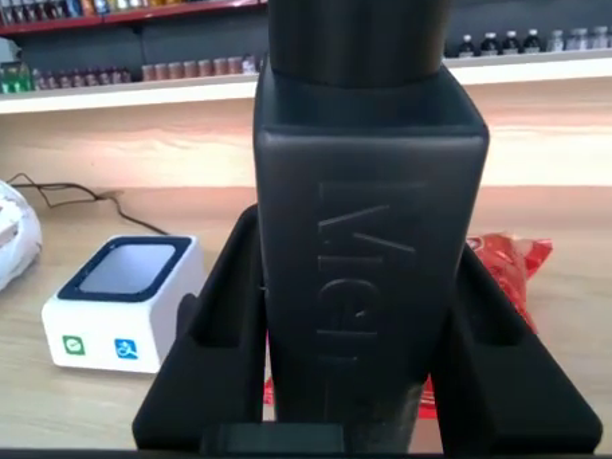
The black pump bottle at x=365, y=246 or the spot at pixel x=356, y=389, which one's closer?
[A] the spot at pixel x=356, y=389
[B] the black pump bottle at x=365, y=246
[B]

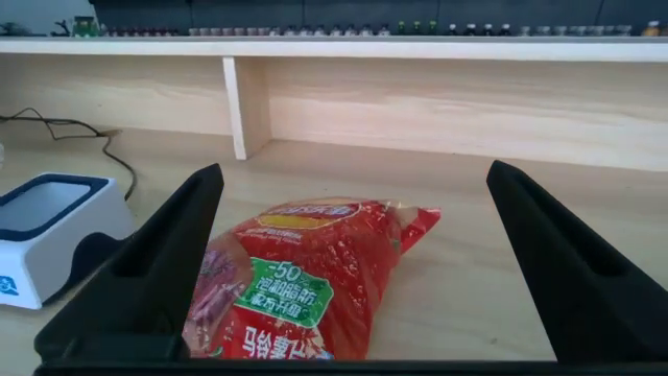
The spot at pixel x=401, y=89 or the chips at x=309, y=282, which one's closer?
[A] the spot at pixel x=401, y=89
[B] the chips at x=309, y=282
[B]

